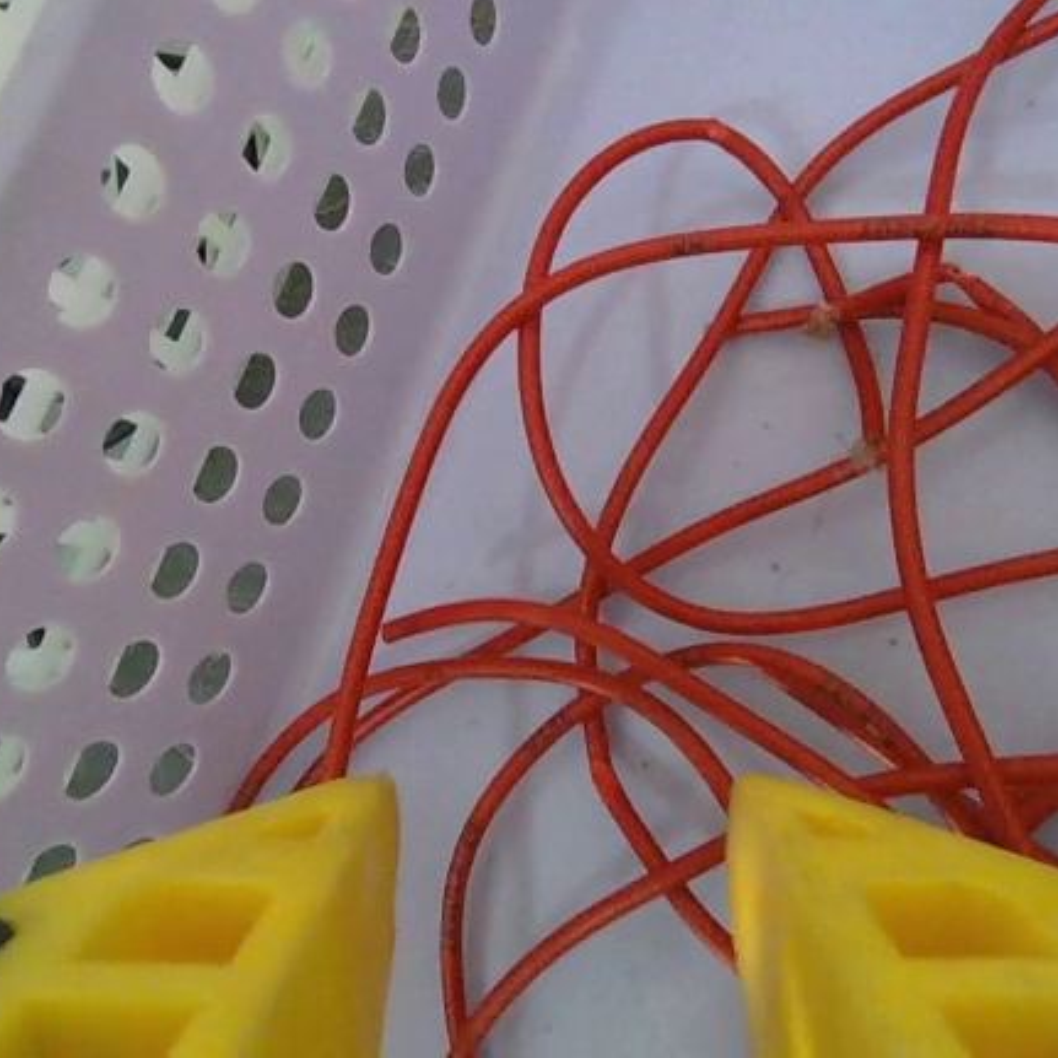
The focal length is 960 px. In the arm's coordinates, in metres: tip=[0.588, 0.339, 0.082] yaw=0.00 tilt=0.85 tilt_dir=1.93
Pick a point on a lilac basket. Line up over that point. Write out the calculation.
Lilac basket: pixel (133, 371)
Where the gripper would land: (684, 811)
Offset right in the picture ≈ -0.052 m
Offset up in the picture ≈ 0.052 m
Picture right, in the arm's axes = (cos(yaw), sin(yaw)) = (cos(0.00), sin(0.00)) = (1.000, 0.000)
Picture up, in the arm's axes = (-sin(yaw), cos(yaw)) = (0.000, 1.000)
Move = offset right * picture right + offset up * picture up = -0.052 * (1.000, 0.000) + 0.052 * (0.000, 1.000) = (-0.052, 0.052) m
Goal = tip + move = (0.588, 0.339) + (-0.052, 0.052) = (0.536, 0.391) m
Length of the move = sqrt((-0.052)^2 + 0.052^2) = 0.074 m
Lined up before moving (within 0.02 m)? 0.074 >= 0.02, so no
